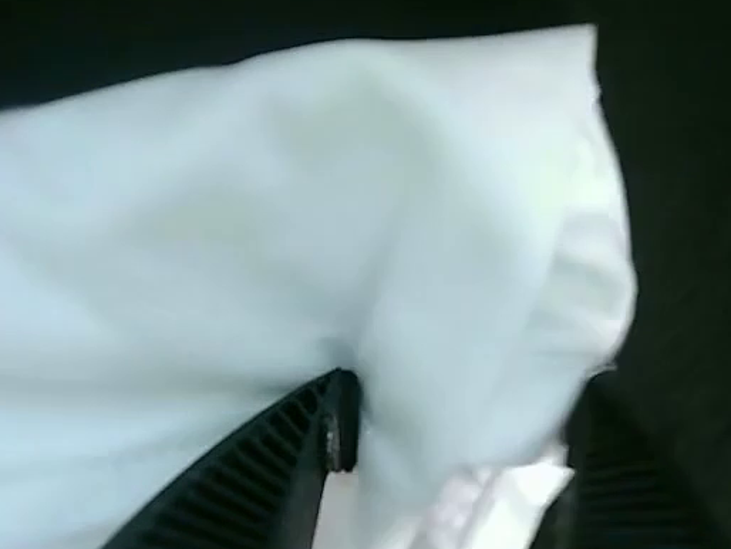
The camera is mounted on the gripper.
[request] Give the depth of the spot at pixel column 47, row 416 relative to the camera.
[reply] 12.6 cm or so.
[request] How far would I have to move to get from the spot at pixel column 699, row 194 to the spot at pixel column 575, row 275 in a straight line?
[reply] They're about 2.6 cm apart.
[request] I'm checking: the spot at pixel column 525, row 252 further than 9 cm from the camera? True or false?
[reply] True
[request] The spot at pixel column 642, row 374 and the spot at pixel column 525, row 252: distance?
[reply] That's roughly 3.5 cm.
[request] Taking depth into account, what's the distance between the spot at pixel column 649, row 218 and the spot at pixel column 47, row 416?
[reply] Just about 12.0 cm.
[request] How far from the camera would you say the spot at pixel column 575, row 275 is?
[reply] About 12.0 cm.
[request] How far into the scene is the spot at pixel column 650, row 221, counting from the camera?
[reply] 11.7 cm, roughly.
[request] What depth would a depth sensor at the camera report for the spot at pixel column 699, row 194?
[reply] It's 11.6 cm away.
